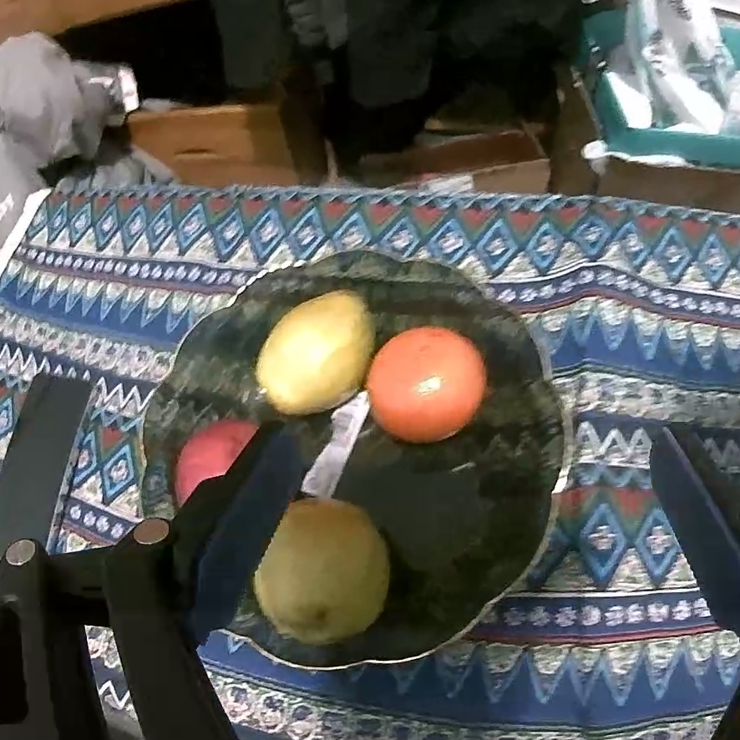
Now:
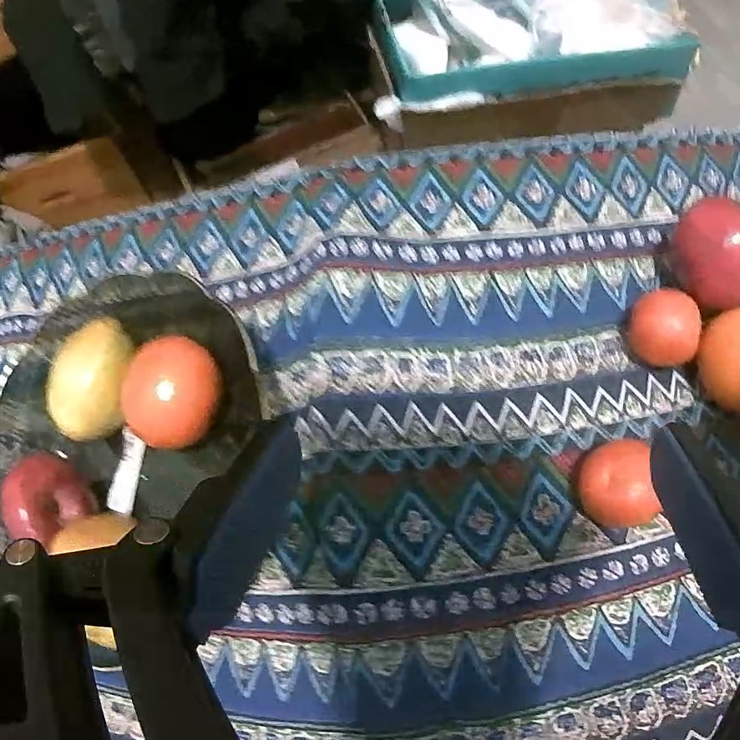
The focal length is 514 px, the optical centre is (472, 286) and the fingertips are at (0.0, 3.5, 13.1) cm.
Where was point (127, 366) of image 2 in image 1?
[373, 348]
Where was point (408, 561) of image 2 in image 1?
[651, 570]
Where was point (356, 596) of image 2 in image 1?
[607, 599]
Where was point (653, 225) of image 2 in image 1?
out of view
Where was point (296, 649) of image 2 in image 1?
[520, 650]
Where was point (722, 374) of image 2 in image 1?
out of view
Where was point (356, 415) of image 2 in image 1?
[620, 434]
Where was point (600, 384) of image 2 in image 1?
out of view
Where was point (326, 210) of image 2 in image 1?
[586, 239]
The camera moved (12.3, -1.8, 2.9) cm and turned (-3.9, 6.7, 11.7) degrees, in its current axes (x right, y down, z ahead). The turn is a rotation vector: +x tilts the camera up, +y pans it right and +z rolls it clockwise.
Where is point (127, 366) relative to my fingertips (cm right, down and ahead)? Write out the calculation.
Match in image 1: (373, 348)
Lens distortion: too large to triangulate
Depth by eye ≈ 25.8 cm
Right of the camera ≈ -21.0 cm
Down from the camera ≈ 4.8 cm
From the fingertips = (right, down, depth) − fingertips = (-21.0, 4.8, 25.8) − (0.0, 3.5, 13.1) = (-21.0, 1.3, 12.7) cm
Would closing now pinch that exact spot? no
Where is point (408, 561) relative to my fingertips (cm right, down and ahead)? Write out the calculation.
Match in image 1: (651, 570)
Lens distortion: too large to triangulate
Depth by eye ≈ 21.8 cm
Right of the camera ≈ -3.0 cm
Down from the camera ≈ 13.1 cm
From the fingertips = (right, down, depth) − fingertips = (-3.0, 13.1, 21.8) − (0.0, 3.5, 13.1) = (-3.0, 9.6, 8.7) cm
Would closing now pinch that exact spot? no
